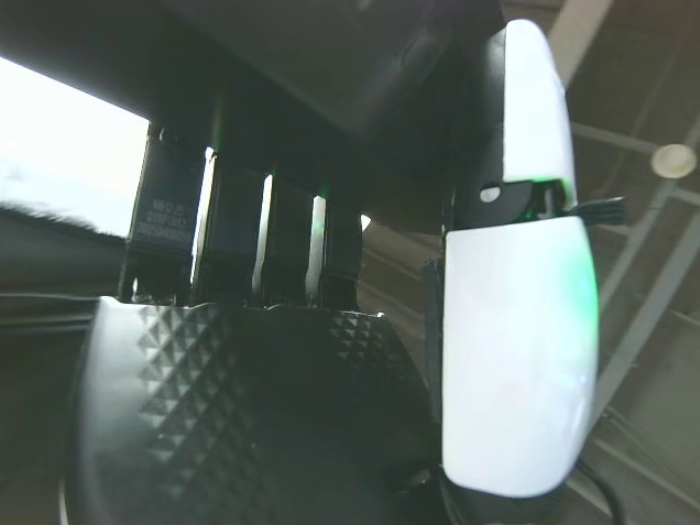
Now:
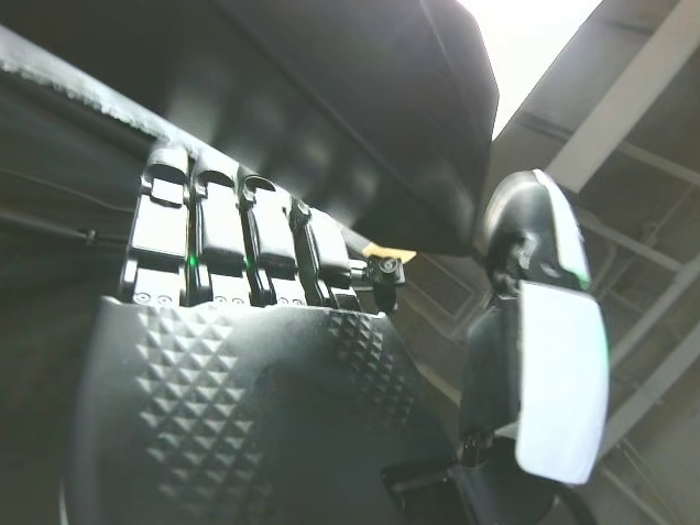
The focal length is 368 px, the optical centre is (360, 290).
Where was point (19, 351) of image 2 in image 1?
out of view
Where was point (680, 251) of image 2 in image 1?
[627, 214]
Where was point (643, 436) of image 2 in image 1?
[626, 399]
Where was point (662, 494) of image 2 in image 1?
[655, 453]
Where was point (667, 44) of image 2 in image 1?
[577, 17]
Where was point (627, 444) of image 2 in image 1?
[613, 411]
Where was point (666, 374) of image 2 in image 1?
[636, 336]
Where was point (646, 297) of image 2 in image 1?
[603, 264]
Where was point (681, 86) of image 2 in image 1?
[598, 55]
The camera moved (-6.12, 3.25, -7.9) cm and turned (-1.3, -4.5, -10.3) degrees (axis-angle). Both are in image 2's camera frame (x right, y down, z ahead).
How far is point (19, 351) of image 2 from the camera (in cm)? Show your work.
Match in image 1: out of view, so can't triangulate
Depth ~ 42.5 cm
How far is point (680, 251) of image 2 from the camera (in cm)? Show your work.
Match in image 1: (627, 214)
Lens distortion: too large to triangulate
Depth ~ 193.6 cm
